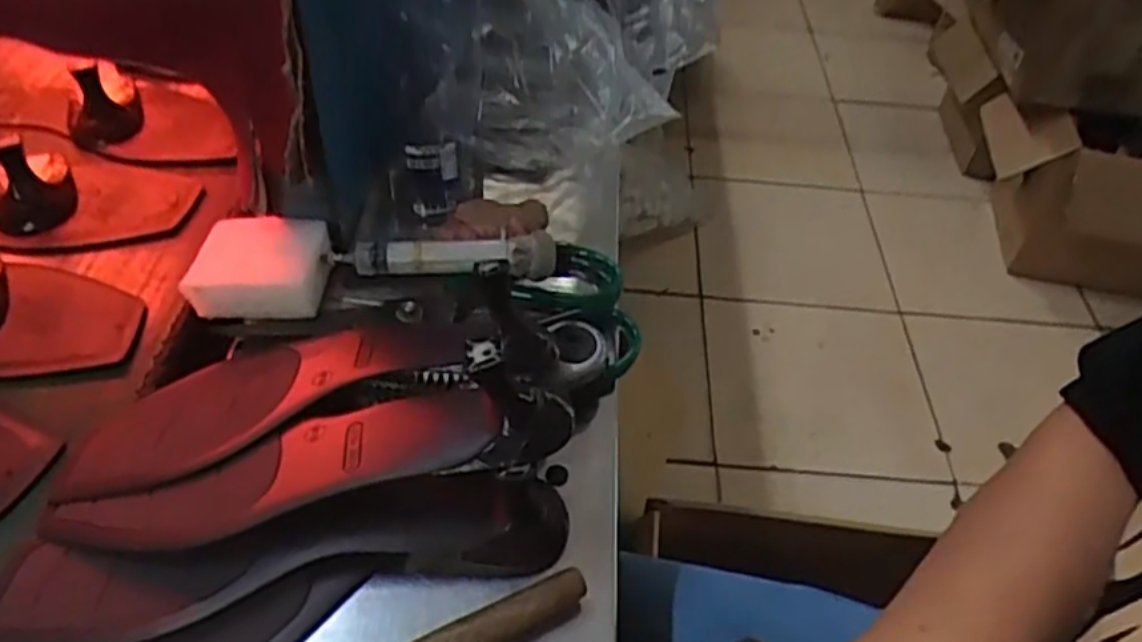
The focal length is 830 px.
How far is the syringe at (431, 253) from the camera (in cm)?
44.9
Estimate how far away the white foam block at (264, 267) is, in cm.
43.9
